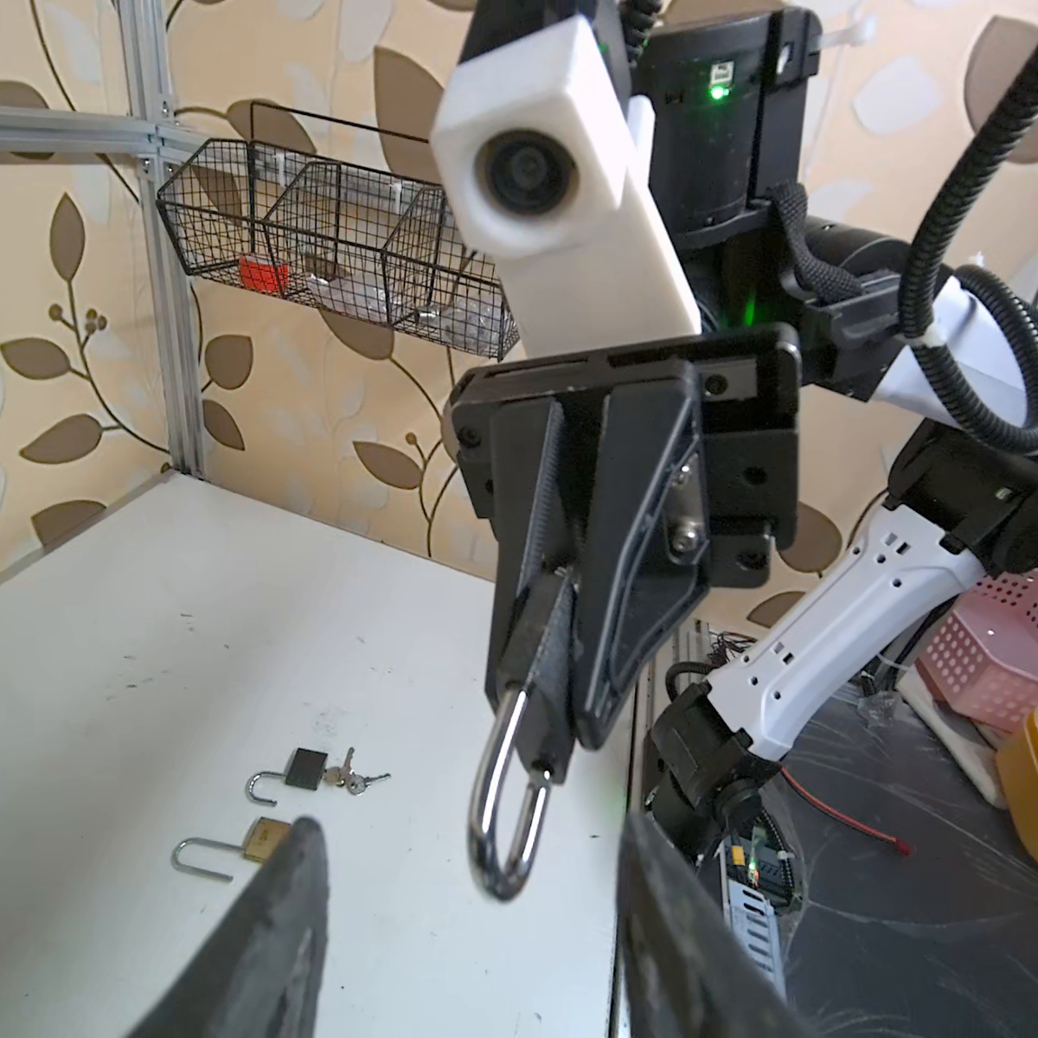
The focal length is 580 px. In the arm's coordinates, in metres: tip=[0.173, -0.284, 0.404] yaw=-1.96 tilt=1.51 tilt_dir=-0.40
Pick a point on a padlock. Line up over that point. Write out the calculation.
Padlock: at (549, 664)
Spot straight below the gripper: below the picture
Gap right in the picture: about 0.015 m
Gap up in the picture: about 0.031 m
Picture right, in the arm's axes = (cos(yaw), sin(yaw)) = (cos(-1.96), sin(-1.96)) = (-0.379, -0.925)
Picture up, in the arm's axes = (-sin(yaw), cos(yaw)) = (0.925, -0.379)
Move = gap right * picture right + gap up * picture up = 0.015 * (-0.379, -0.925) + 0.031 * (0.925, -0.379) = (0.023, -0.026) m
New position = tip + move = (0.173, -0.284) + (0.023, -0.026) = (0.196, -0.310) m
Distance to move = sqrt(0.023^2 + (-0.026)^2) = 0.035 m
Lined up before moving (within 0.02 m)? 0.035 >= 0.02, so no
